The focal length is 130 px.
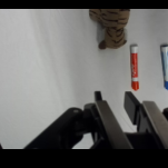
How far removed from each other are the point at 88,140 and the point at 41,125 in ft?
0.553

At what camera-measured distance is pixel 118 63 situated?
14.26 inches

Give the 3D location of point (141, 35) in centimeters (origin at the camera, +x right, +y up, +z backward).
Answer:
(14.5, 12.3, -33.0)

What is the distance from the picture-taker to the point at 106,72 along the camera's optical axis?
375 millimetres

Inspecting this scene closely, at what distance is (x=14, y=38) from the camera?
0.362 m

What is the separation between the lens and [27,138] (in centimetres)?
48.8

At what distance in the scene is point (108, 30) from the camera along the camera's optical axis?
283 millimetres

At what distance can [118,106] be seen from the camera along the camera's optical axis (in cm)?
40.9

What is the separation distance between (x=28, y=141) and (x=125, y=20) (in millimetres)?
495

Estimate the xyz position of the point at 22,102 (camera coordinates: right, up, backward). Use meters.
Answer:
(-0.194, -0.060, -0.435)

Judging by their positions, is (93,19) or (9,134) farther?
(9,134)

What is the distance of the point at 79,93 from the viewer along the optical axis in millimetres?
406

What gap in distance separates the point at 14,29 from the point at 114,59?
0.894 feet

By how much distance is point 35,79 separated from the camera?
0.401 metres

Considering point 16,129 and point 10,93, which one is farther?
point 16,129

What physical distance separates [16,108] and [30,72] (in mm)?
138

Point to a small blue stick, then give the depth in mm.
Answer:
(166, 67), 342 mm

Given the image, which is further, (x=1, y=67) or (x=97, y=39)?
(x=1, y=67)
